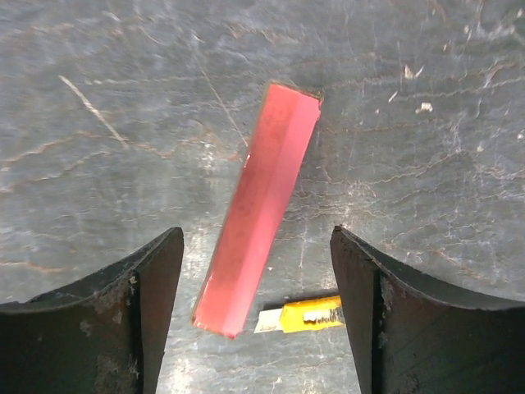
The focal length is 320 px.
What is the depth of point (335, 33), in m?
0.208
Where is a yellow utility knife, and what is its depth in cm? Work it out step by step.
Pixel: (312, 315)
Endpoints: (295, 302), (300, 331)
Size in the image = sqrt((300 - 295)^2 + (331 - 302)^2) = 29 px
True size: about 2.3 cm
Distance from the camera = focal length * true size / size in the image = 320 * 2.3 / 29 = 25.4 cm
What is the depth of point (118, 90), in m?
0.227
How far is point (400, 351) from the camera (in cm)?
7.8
